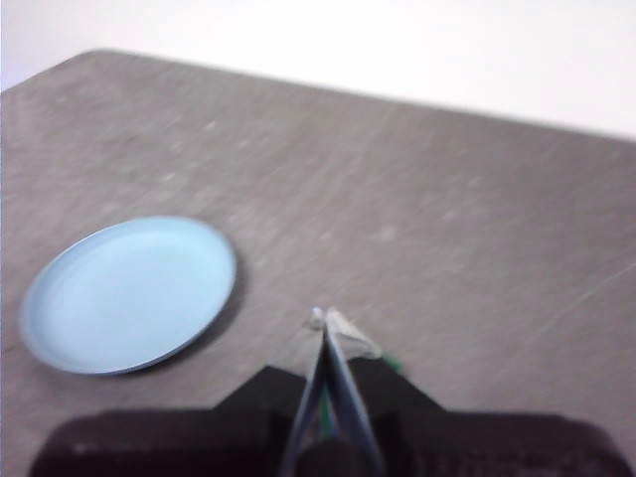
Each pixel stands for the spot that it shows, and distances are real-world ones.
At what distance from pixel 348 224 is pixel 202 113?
37.1 cm

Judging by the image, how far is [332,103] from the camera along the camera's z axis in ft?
2.565

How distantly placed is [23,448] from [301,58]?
2.301 feet

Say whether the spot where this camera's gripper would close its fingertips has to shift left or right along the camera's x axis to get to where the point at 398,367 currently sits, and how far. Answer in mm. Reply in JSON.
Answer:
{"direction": "right", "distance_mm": 67}

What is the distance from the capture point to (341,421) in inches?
4.03

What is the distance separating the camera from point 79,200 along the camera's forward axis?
23.44 inches

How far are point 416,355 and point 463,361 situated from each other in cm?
4.2

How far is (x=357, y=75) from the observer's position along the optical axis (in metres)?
0.795

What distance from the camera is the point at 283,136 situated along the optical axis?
2.309 ft

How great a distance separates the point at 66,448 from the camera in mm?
52

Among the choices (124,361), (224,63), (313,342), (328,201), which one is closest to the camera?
(313,342)

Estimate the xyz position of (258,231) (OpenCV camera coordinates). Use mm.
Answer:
(-82, -8, 547)

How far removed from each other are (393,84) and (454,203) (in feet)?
0.994

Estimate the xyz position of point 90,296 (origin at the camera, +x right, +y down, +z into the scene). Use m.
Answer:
(-0.242, 0.061, 0.465)

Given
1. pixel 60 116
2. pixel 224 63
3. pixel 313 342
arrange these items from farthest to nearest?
1. pixel 224 63
2. pixel 60 116
3. pixel 313 342

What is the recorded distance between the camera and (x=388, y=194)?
0.595m

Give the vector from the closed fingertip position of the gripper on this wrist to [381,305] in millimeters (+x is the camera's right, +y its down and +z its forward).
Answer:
(57, 45, 328)

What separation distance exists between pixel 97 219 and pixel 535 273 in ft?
1.719

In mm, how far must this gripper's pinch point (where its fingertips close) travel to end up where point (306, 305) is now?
334

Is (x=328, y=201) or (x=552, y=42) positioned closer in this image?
(x=328, y=201)

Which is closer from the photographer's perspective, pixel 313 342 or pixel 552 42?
pixel 313 342

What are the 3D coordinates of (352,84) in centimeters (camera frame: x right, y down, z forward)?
(4.8, -27.5, 81.0)

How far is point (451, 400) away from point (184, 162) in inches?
19.08

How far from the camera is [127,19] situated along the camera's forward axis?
0.907 meters

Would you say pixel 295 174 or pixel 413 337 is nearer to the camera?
pixel 413 337

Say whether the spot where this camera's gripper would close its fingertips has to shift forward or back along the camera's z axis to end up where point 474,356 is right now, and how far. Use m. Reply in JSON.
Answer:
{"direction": "forward", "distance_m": 0.283}

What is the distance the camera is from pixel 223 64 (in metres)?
0.890
